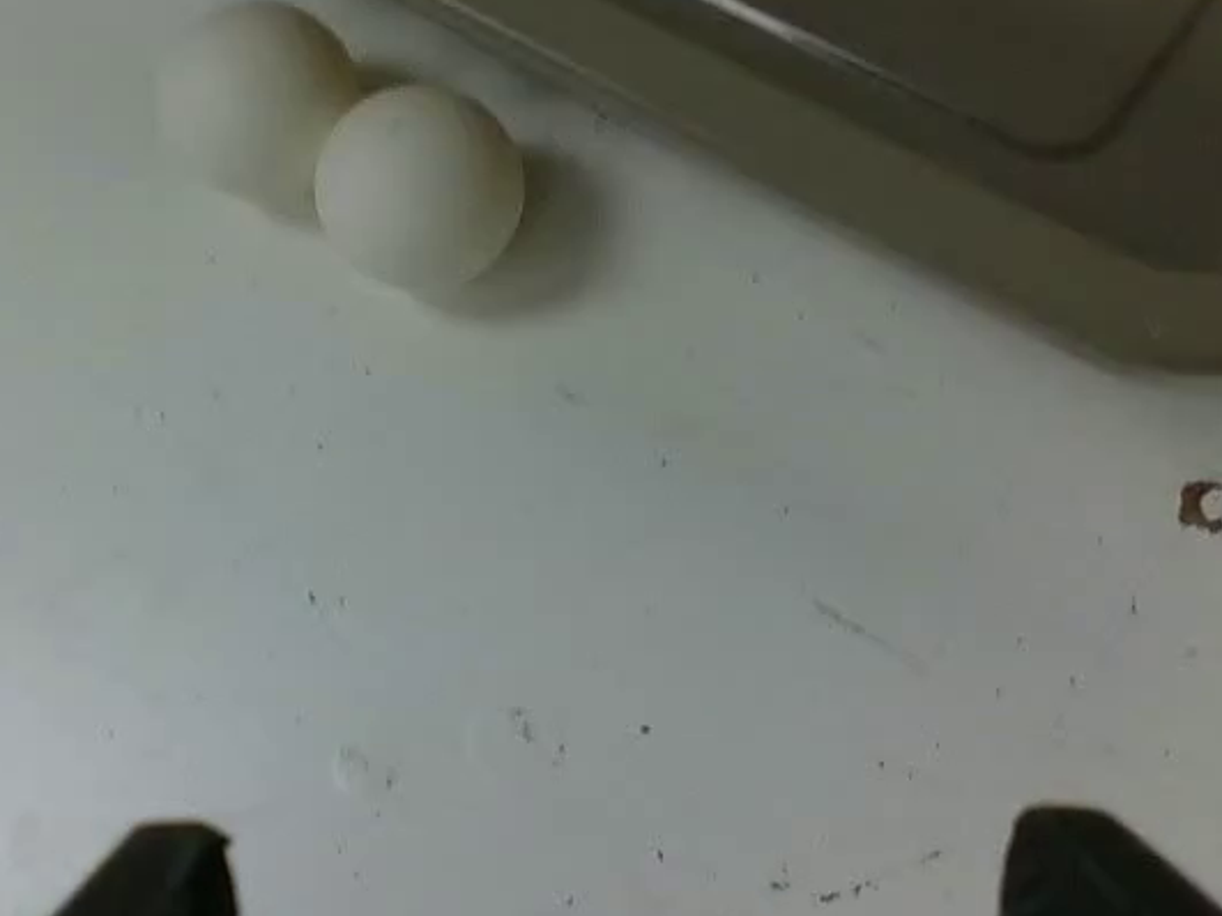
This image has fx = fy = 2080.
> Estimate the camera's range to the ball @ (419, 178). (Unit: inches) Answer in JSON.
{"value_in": 15.4}
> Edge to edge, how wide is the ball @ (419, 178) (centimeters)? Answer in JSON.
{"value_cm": 3.9}
